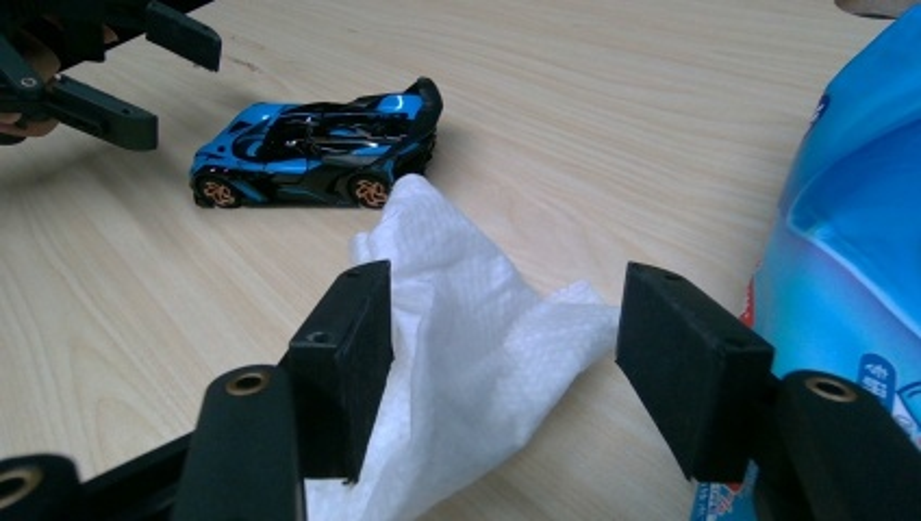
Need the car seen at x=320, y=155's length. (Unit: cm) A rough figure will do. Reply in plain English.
Somewhere around 13cm.
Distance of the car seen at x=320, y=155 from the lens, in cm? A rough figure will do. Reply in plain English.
Maybe 23cm.
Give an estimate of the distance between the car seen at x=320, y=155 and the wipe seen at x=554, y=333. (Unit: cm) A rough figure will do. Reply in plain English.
Around 15cm, point to point.
